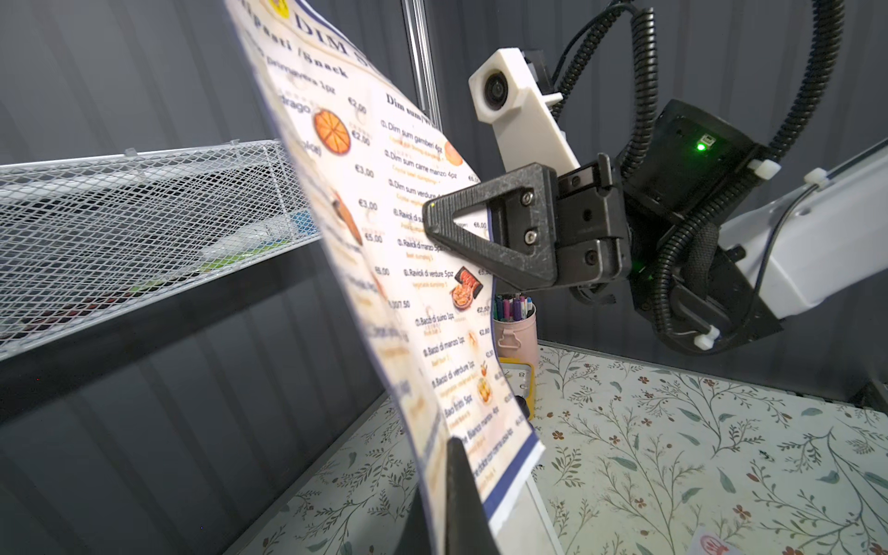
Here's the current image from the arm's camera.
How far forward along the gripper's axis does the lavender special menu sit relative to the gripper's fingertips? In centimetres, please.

7.3

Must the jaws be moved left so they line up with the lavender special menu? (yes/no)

yes

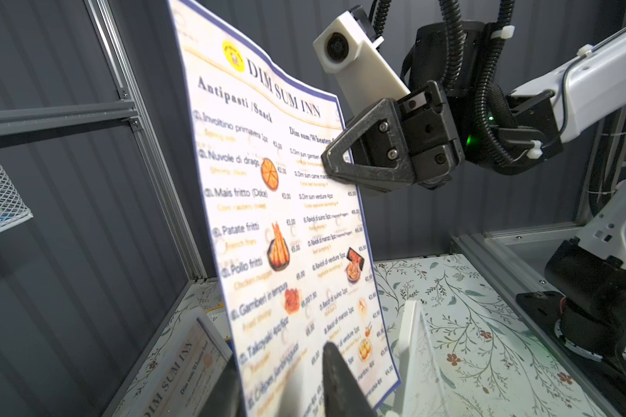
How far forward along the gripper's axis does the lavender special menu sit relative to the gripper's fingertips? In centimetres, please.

4.9

